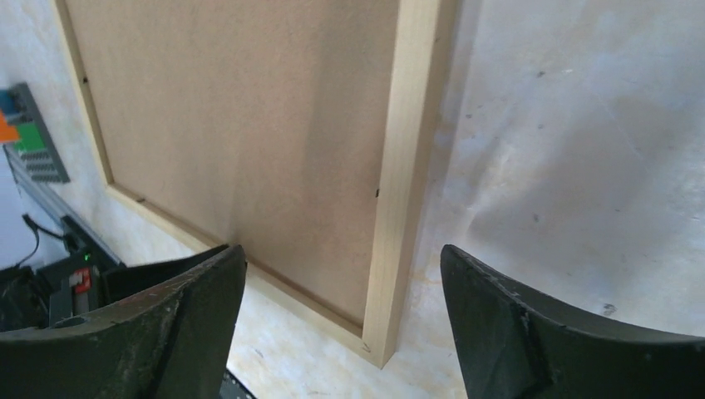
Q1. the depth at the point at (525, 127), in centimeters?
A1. Maybe 13.2 cm.

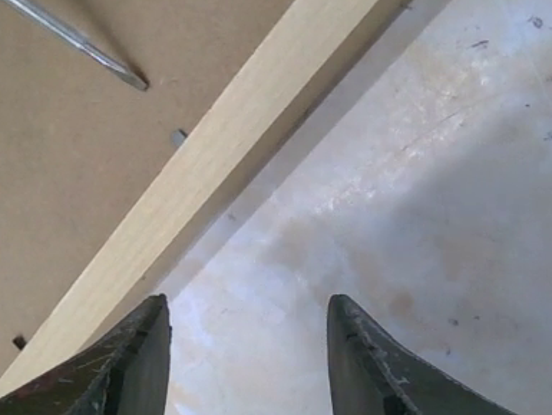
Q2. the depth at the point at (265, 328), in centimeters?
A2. Maybe 17.8 cm.

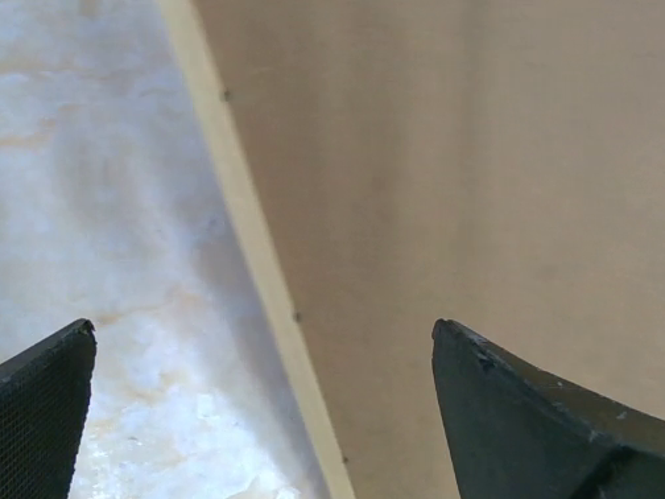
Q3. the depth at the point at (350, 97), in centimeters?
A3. Maybe 26.0 cm.

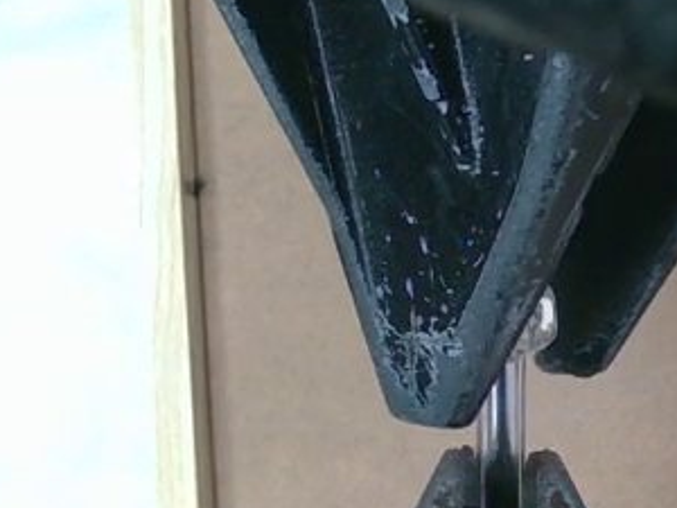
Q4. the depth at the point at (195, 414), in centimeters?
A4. Maybe 28.1 cm.

